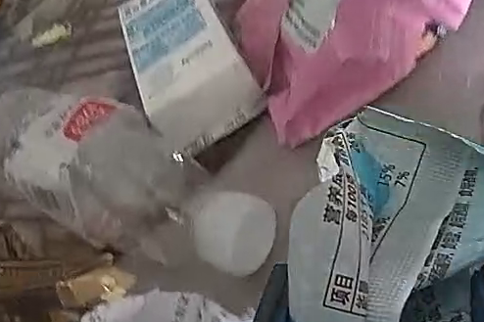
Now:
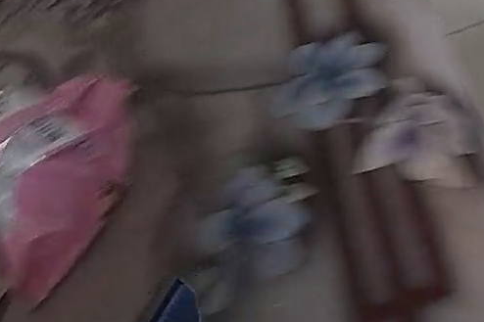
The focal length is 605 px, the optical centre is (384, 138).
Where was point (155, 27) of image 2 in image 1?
out of view
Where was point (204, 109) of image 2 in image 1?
out of view
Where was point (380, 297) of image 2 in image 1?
out of view
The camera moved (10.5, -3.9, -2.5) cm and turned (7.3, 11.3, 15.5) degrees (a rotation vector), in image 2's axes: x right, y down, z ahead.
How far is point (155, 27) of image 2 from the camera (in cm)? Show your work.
In image 1: out of view, so can't triangulate
Depth ≈ 40.1 cm
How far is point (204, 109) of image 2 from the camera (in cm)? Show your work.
In image 1: out of view, so can't triangulate
Depth ≈ 32.8 cm
